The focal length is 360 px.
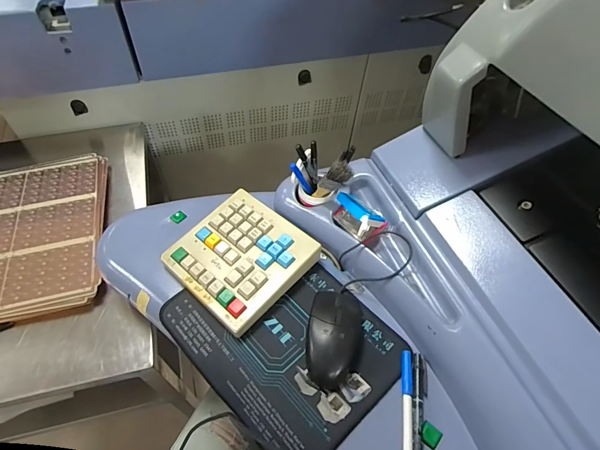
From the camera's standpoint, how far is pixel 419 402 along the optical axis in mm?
400

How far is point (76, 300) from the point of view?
547mm

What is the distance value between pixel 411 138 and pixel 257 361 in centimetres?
36.6

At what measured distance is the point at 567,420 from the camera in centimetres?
33.5

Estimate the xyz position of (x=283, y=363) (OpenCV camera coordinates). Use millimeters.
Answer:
(-20, 162, 418)

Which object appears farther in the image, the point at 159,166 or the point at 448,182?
the point at 159,166

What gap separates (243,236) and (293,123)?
0.607 m

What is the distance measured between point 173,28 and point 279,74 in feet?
0.906

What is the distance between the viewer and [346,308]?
43.8cm

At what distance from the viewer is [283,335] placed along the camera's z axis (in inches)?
17.28

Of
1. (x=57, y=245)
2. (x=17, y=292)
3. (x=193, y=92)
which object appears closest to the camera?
(x=17, y=292)

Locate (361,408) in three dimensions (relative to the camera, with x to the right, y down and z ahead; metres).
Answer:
(0.065, 0.198, 0.395)

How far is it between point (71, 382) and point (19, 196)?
39.7 cm

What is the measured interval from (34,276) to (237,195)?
37.3 centimetres

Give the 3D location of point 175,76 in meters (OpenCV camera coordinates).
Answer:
(-0.275, -0.327, 0.761)

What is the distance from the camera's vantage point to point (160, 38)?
0.671 metres

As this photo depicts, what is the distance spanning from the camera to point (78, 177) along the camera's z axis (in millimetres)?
697

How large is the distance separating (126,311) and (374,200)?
0.427m

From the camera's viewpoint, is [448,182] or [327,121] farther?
[327,121]

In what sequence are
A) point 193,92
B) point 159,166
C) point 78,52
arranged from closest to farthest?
point 78,52, point 193,92, point 159,166

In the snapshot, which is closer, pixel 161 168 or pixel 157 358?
pixel 157 358

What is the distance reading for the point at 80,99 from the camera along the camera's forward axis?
778 mm

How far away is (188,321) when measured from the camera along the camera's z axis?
44.6 centimetres
